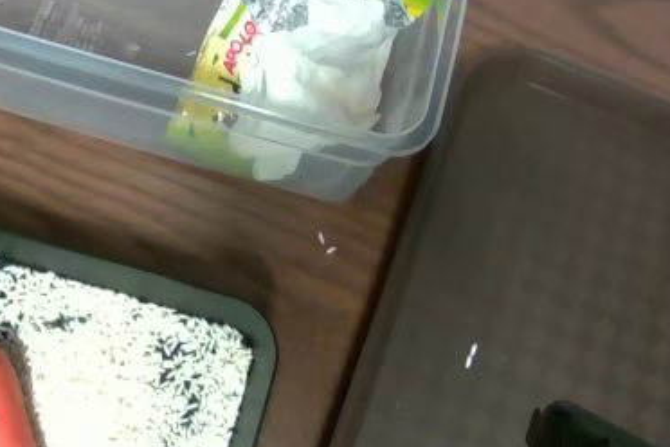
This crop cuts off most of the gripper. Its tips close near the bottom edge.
**Question:** How far vertically does the white tissue sit from the gripper's forward line, in the gripper's own frame, in centimetres?
**Answer:** Up: 2.0 centimetres

**Question:** Which way must you shift to be aligned with the white tissue: left or right?
**Answer:** Right

